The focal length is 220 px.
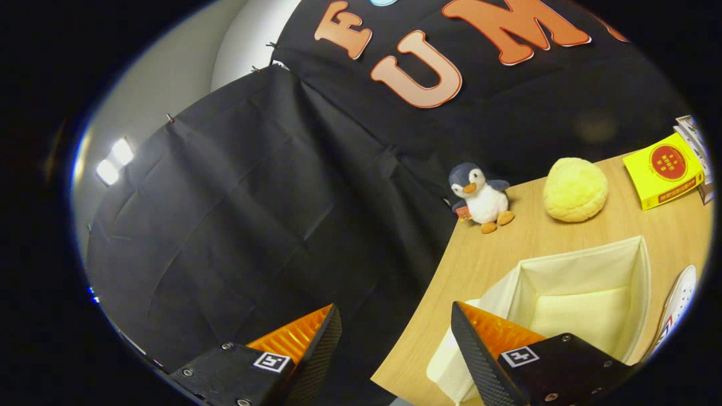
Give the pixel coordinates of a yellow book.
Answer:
[664, 170]

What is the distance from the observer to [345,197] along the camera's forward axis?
0.895 meters

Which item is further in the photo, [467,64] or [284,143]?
[284,143]

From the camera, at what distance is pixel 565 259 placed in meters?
0.184

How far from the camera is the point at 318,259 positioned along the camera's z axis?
788 mm

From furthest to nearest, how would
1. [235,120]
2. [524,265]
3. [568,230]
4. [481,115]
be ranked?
[235,120]
[481,115]
[568,230]
[524,265]

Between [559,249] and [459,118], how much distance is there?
0.575 m

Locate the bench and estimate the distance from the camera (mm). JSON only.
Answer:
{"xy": [492, 262], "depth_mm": 459}

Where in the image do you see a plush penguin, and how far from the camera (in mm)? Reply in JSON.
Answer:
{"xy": [481, 197], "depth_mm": 525}

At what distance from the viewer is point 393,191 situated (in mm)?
955

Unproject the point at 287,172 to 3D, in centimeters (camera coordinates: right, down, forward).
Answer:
(-29.1, -13.9, 82.7)

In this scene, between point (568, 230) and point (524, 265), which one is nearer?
point (524, 265)

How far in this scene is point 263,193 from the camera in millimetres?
772

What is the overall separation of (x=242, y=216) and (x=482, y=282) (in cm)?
78.9

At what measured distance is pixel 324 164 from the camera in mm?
886

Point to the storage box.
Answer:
(637,283)

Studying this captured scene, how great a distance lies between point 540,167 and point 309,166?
0.869 meters

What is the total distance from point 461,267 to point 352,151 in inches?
27.15

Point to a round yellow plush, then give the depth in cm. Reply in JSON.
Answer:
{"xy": [575, 189], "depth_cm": 28.1}

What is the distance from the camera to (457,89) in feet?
1.902

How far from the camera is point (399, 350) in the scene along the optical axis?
16.86 inches

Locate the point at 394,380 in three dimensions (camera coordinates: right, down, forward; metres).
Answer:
(0.055, 0.461, 0.341)
